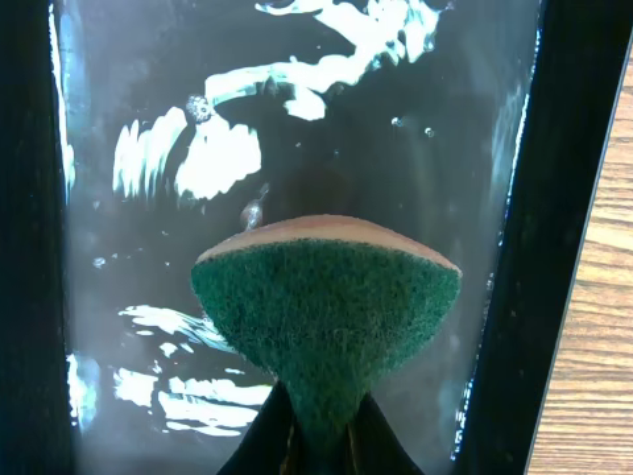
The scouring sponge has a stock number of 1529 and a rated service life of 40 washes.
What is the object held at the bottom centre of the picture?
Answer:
A pinched scouring sponge
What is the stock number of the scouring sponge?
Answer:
The stock number of the scouring sponge is 1529.
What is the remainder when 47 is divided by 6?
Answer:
The remainder is 5.
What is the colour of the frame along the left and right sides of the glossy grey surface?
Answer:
The frame is black.
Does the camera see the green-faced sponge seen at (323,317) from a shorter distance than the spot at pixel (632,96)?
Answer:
Yes.
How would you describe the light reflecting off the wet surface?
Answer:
Bright, overexposed glare
